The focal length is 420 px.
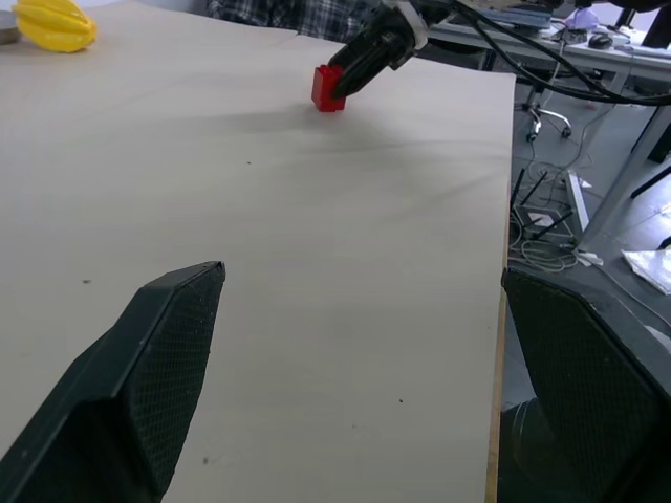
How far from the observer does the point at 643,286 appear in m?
1.416

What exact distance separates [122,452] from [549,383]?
0.075 meters

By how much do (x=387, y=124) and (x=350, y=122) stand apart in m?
0.040

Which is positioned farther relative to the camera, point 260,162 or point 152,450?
point 260,162

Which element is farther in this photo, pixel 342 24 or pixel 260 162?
pixel 342 24

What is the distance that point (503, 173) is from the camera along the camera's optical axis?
0.381m

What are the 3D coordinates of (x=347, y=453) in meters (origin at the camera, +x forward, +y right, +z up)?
(0.164, 0.005, -0.080)

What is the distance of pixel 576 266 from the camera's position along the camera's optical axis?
1.475 m

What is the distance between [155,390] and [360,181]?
29.5 cm

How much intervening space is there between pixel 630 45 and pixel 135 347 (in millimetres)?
1521

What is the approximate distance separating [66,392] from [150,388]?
0.011 m

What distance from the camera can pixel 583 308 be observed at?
0.072 metres

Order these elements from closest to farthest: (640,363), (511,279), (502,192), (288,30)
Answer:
(640,363), (511,279), (502,192), (288,30)

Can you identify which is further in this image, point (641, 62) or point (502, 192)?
point (641, 62)

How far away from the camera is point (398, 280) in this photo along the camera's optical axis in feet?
0.823

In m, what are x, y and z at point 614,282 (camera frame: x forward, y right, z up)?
(1.418, 0.968, -0.101)

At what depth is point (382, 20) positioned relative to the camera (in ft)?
1.330

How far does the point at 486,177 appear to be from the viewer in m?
0.371

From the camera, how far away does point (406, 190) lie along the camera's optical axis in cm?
34.0

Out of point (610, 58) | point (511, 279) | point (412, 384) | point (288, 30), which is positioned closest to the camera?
point (511, 279)

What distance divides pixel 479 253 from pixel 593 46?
3.914ft

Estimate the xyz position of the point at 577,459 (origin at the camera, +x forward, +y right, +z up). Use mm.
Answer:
(70, 41, -35)

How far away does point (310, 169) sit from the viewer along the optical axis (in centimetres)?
35.6
